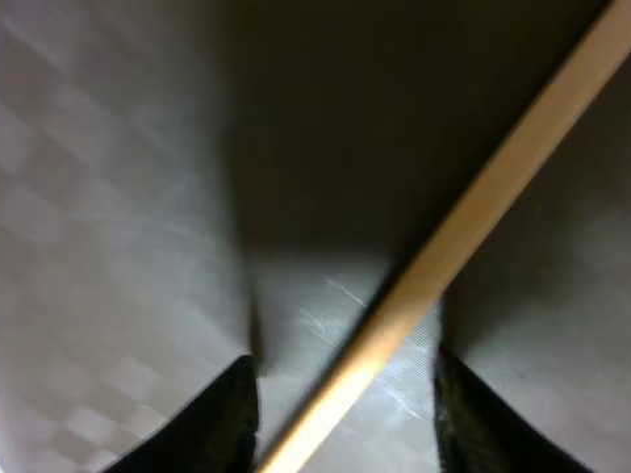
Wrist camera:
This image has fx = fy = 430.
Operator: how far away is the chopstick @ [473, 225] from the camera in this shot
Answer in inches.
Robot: 3.0in
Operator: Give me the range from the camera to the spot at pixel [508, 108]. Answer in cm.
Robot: 6.8cm
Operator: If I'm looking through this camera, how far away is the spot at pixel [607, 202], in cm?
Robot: 7.2cm
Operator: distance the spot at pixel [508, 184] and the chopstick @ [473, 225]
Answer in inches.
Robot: 0.4in
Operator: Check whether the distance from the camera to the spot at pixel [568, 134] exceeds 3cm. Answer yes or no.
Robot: Yes
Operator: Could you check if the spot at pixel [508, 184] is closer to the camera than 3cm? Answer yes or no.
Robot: No
